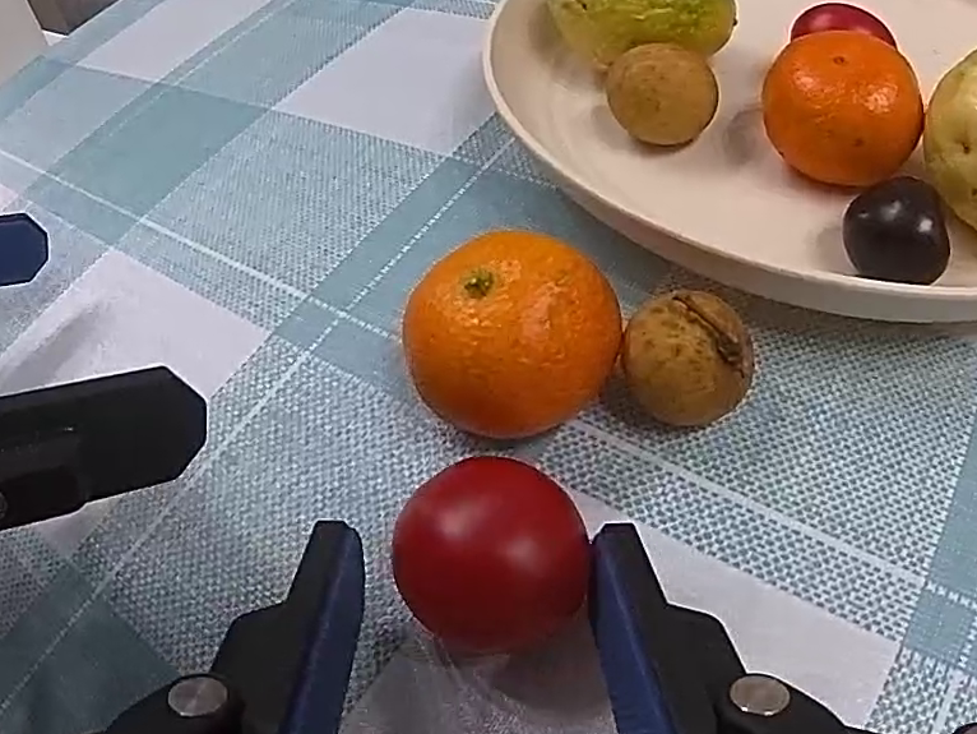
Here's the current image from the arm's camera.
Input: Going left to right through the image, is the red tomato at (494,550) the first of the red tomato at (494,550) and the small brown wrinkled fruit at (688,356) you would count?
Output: yes
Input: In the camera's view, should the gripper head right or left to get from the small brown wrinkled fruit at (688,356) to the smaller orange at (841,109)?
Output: right
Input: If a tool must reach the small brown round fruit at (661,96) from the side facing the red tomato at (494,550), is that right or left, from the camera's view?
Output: left
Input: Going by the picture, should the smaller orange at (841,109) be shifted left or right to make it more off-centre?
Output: right
